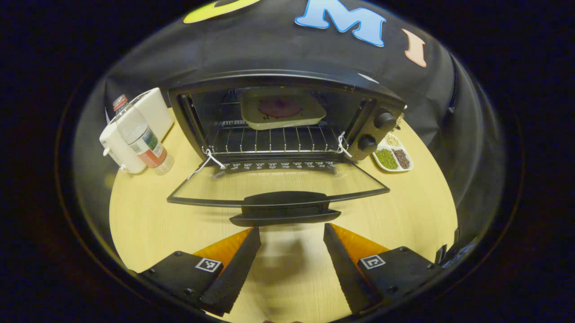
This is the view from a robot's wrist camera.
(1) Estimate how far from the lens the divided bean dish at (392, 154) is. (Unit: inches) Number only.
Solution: 12.1
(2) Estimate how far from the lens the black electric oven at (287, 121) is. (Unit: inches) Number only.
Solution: 9.5
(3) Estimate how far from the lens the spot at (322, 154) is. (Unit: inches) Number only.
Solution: 10.5
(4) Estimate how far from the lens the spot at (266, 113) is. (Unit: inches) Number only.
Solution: 9.6
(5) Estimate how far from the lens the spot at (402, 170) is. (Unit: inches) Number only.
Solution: 11.1
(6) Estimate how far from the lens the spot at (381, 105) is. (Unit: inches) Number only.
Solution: 6.6
